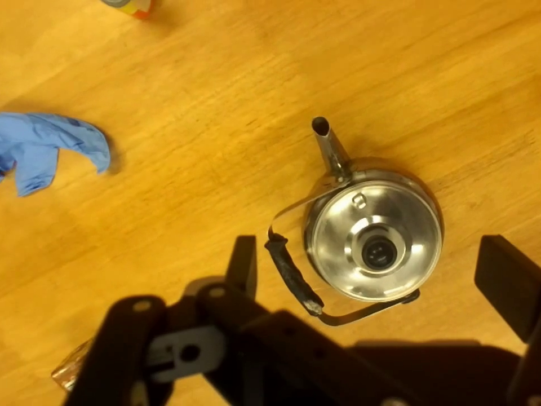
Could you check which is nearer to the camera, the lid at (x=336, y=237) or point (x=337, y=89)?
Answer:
The lid at (x=336, y=237), it seems.
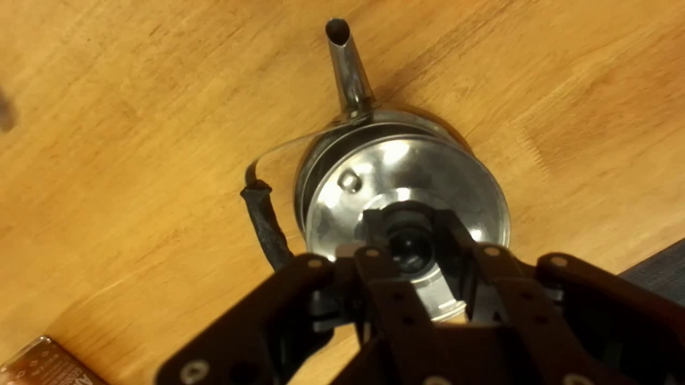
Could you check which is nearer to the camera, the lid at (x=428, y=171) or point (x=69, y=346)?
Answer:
The lid at (x=428, y=171), it seems.
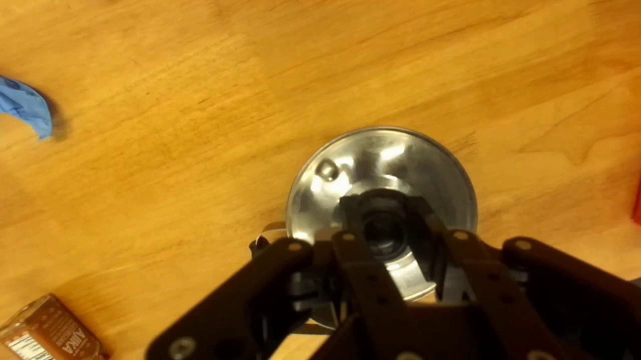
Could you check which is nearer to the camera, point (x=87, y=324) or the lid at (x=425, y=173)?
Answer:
The lid at (x=425, y=173), it seems.
